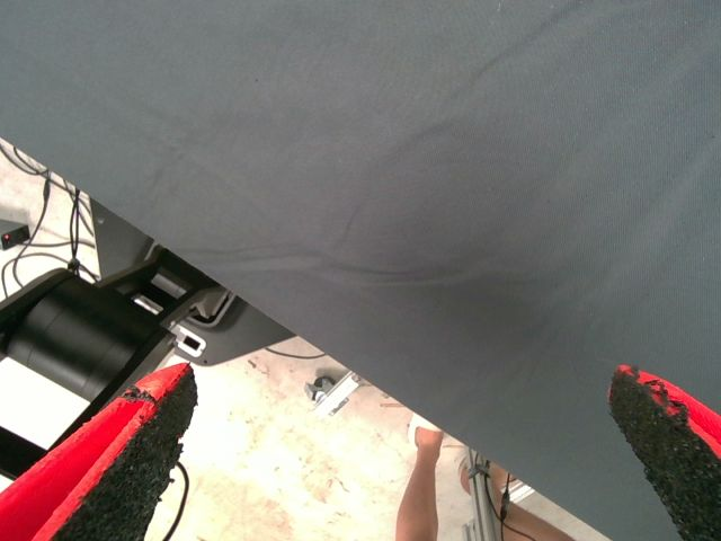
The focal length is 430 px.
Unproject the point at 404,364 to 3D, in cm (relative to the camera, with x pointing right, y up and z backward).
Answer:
(2.7, -7.1, -30.8)

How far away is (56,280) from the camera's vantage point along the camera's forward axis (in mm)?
315

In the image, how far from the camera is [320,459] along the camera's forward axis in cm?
122.2

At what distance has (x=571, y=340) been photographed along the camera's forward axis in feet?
0.97

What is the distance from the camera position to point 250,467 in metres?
1.22

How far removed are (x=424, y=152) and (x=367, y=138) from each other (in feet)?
0.11

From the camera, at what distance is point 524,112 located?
24.4 cm

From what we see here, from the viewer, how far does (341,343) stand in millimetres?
305

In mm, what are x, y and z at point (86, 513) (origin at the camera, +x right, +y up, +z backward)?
(-40, -35, -61)

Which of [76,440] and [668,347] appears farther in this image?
[668,347]

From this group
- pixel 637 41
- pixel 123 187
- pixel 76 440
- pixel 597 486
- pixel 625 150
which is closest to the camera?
pixel 76 440

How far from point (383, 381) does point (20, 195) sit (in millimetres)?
1137

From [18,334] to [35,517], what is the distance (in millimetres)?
372

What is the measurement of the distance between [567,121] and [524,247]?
7.8 centimetres

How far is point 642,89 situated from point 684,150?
0.145 ft

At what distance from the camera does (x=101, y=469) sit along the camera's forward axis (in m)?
0.07

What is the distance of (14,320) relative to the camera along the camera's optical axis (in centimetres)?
32.5

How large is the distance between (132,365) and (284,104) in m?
0.23

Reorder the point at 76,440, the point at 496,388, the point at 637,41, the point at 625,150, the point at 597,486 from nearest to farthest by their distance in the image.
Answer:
the point at 76,440
the point at 637,41
the point at 625,150
the point at 496,388
the point at 597,486

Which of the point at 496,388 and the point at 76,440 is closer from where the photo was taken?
the point at 76,440

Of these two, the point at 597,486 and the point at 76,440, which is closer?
the point at 76,440

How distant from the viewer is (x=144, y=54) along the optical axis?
23.8 centimetres

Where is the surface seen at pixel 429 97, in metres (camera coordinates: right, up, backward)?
(0.035, 0.094, -0.244)
